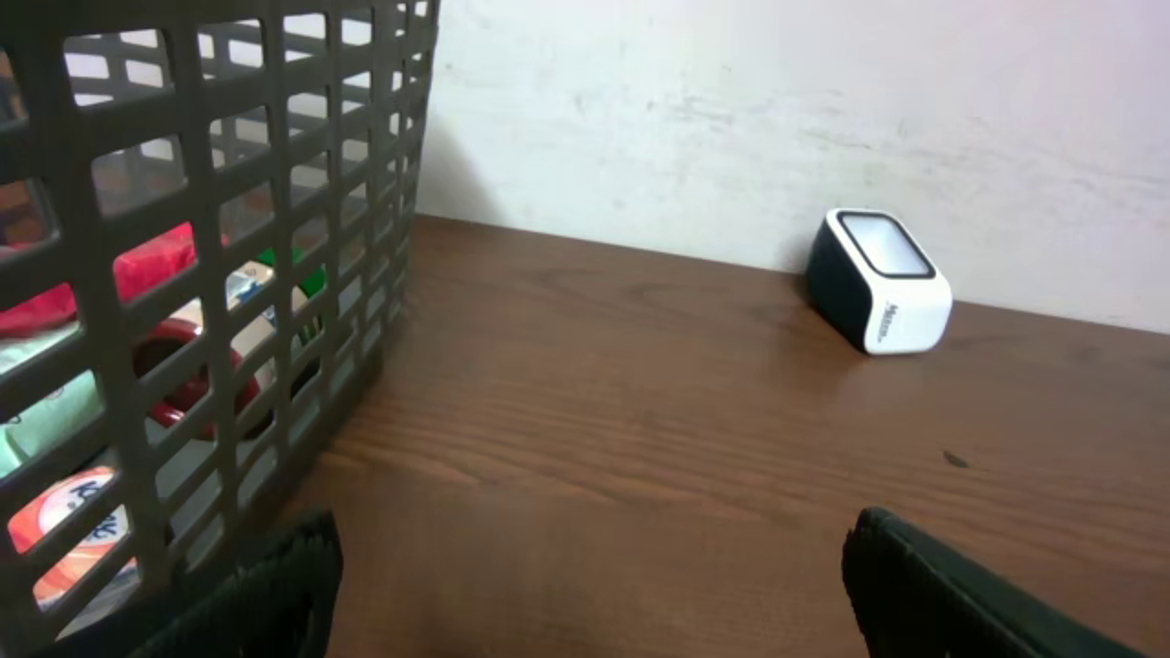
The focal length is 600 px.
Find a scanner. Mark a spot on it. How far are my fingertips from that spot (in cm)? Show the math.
Where the fingertips would meet: at (583, 539), depth ~ 9.5 cm
Scanner: at (880, 280), depth ~ 48.1 cm
Forward = object depth - fingertip depth = 48.1 - 9.5 = 38.6 cm
Right of the fingertips ~ 23.7 cm
Down from the fingertips ~ -7.4 cm
Straight-line distance = sqrt(forward**2 + right**2 + down**2) = sqrt(38.6**2 + 23.7**2 + (-7.4)**2) = 45.9 cm
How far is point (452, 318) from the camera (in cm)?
45.1
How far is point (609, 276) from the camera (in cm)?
55.2
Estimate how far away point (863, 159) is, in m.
0.56
